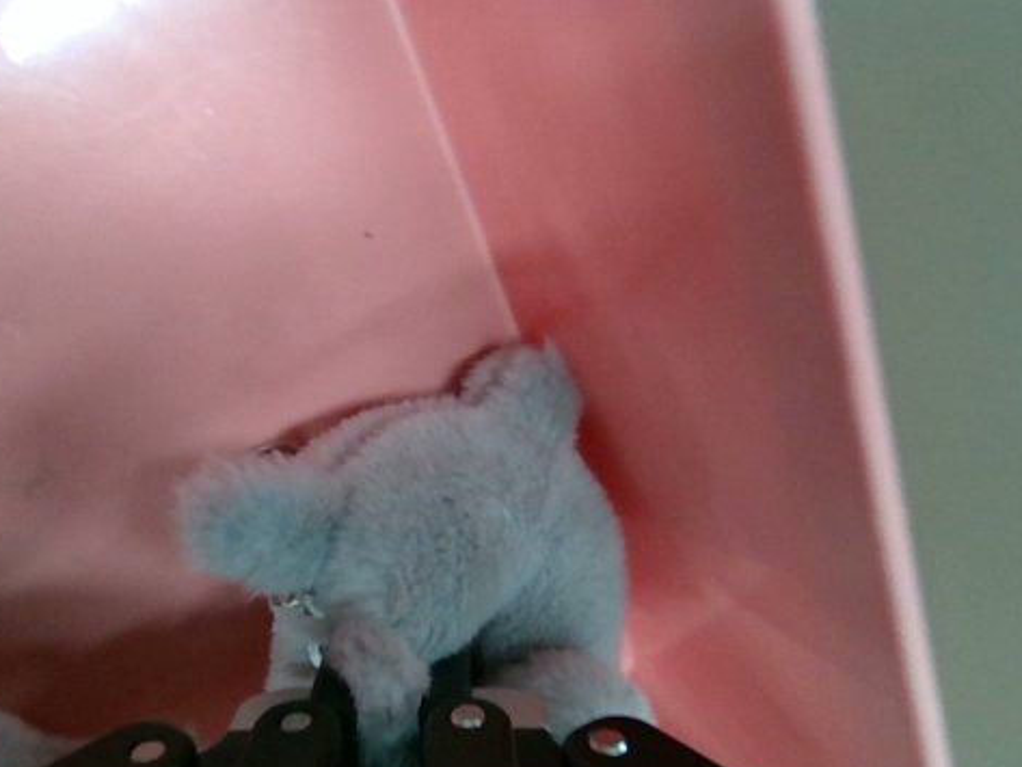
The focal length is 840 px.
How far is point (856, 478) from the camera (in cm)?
10.9
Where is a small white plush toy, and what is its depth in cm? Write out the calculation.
Pixel: (439, 526)
Edges: (269, 675), (619, 539)
Span in pixels = √((619 - 269)² + (675 - 539)²) = 375 px
Physical span ≈ 7.2 cm
Depth = focal length × physical span / span in pixels = 840 × 7.2 / 375 = 16.1 cm
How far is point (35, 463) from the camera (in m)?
0.16
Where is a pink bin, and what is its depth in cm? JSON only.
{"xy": [180, 137], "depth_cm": 15.4}
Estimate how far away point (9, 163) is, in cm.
14.6
